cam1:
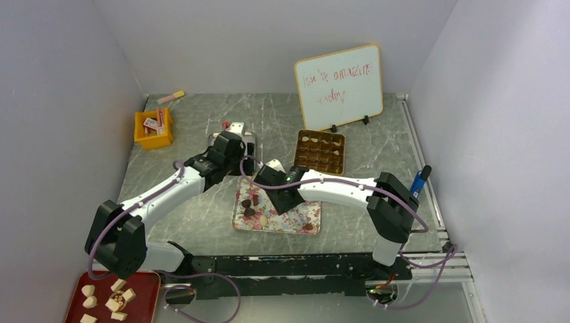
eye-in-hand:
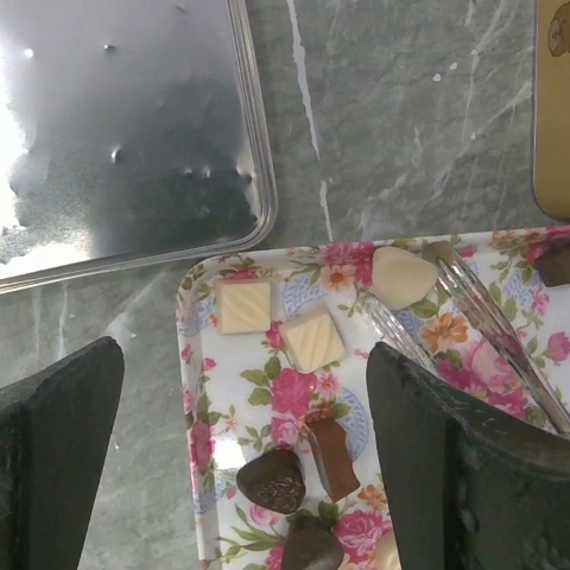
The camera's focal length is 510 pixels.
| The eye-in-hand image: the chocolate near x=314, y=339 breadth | 3 centimetres |
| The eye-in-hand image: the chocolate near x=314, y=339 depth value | 25 centimetres |
